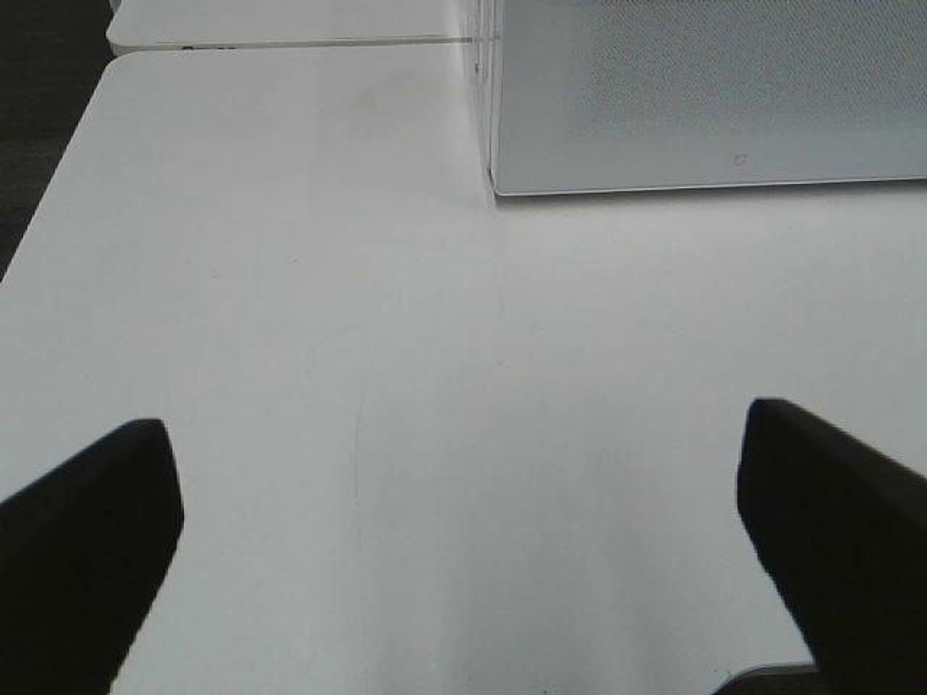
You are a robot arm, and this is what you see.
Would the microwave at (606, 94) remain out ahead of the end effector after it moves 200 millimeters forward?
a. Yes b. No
a
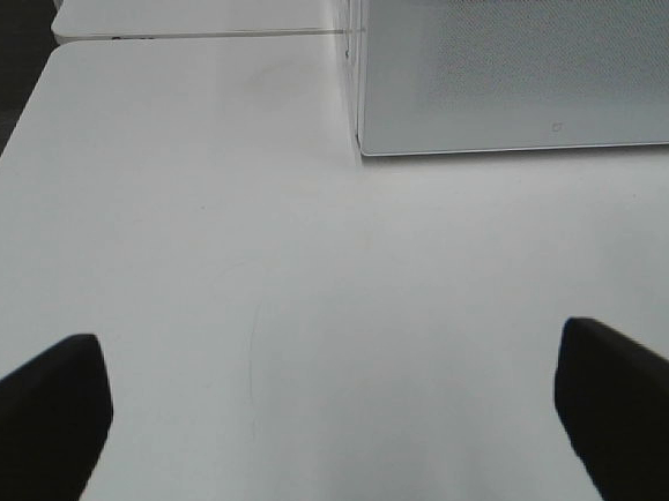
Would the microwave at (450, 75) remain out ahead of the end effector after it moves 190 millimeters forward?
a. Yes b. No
a
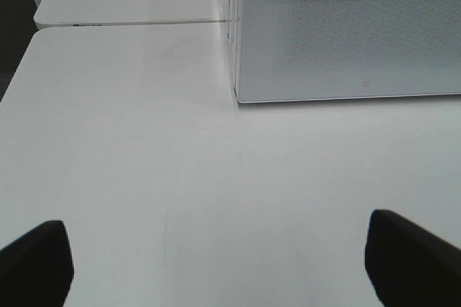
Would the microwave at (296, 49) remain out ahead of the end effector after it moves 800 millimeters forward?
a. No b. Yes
a
